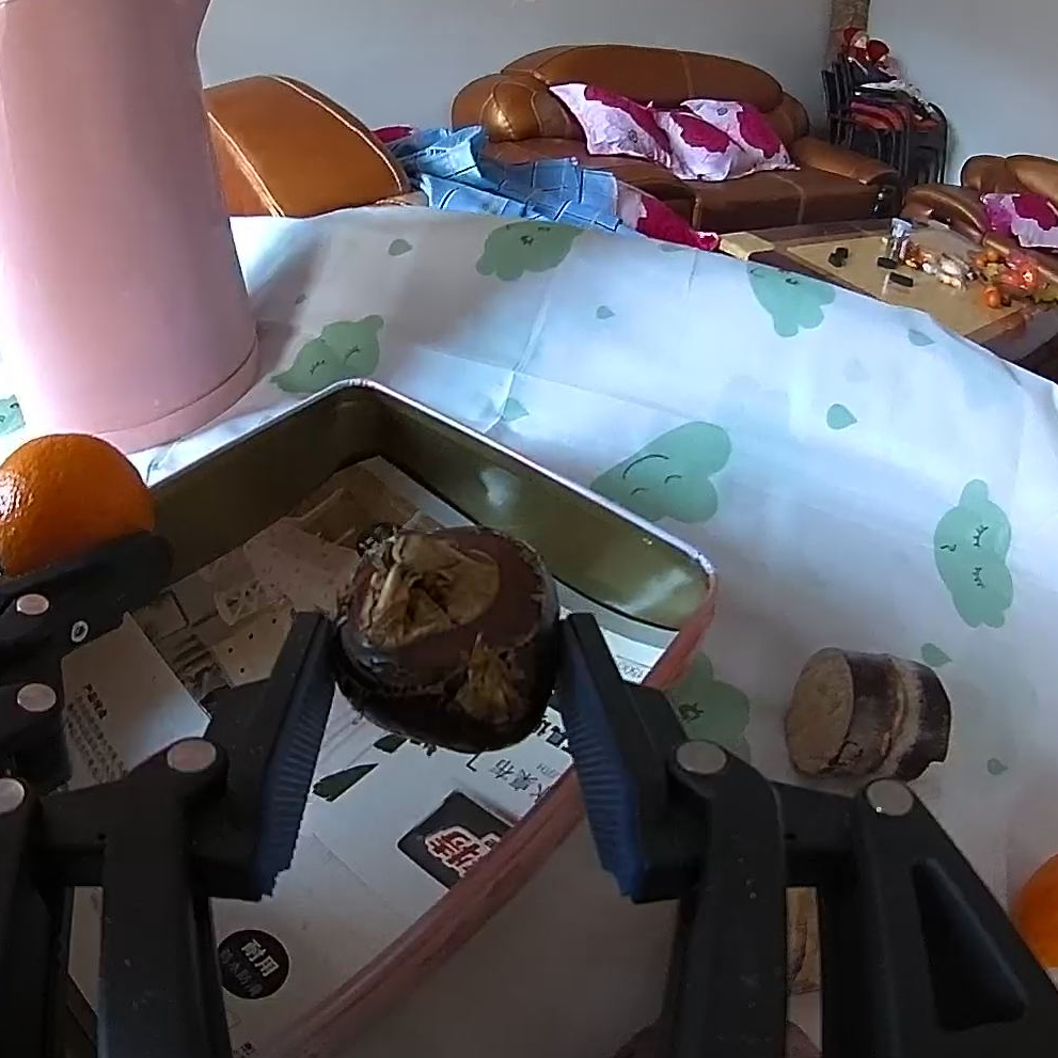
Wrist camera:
Imagine someone sliding the dark brown round fruit at (446, 630) over to the tall pink kettle. Right or left, in the image? Answer: Left
Does the dark brown round fruit at (446, 630) come in wider than 2 centimetres? Answer: Yep
Answer farther or closer: relative to the camera, which way must the dark brown round fruit at (446, 630) move to reach the tall pink kettle? Answer: Farther
In image coordinates, must the tall pink kettle move up or down to reach the dark brown round fruit at (446, 630)? Answer: Down
